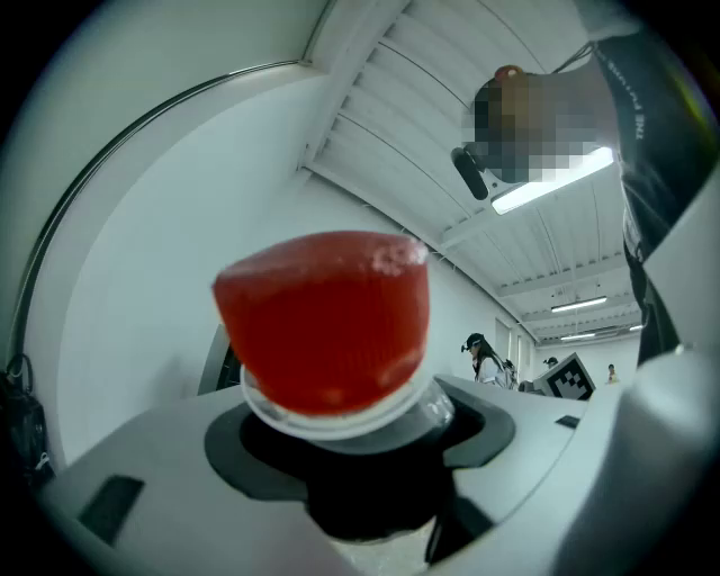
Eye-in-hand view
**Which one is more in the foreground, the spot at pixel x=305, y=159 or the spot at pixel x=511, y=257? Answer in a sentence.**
The spot at pixel x=305, y=159 is in front.

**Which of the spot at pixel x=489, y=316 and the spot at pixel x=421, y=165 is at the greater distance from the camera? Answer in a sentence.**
That would be the spot at pixel x=489, y=316.

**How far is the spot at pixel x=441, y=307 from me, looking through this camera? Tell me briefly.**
Approximately 2.1 meters.

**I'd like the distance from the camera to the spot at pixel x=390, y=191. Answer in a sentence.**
Its depth is about 1.8 meters.

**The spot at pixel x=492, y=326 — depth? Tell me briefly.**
Approximately 2.7 meters.

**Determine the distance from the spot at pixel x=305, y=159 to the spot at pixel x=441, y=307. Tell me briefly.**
About 2.4 meters apart.

